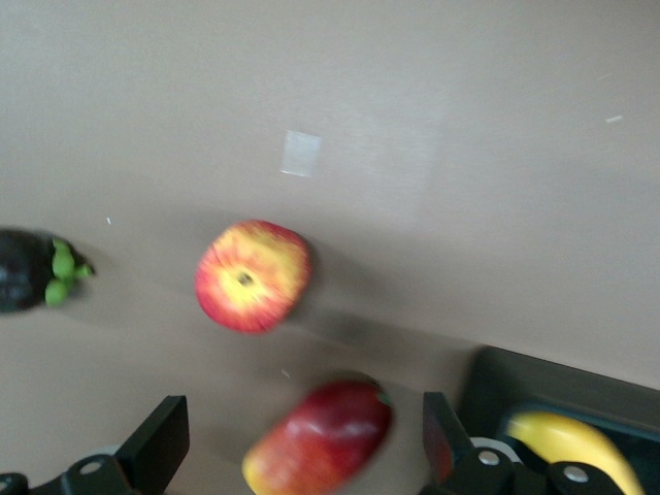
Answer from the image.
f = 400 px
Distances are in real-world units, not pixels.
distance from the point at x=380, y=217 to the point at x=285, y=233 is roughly 7 cm
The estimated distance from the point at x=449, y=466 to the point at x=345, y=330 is 19 cm.
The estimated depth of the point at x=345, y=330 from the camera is 30 cm.
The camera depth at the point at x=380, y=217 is 29 cm.
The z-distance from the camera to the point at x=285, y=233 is 26 cm.
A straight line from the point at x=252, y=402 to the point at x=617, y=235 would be 30 cm long.
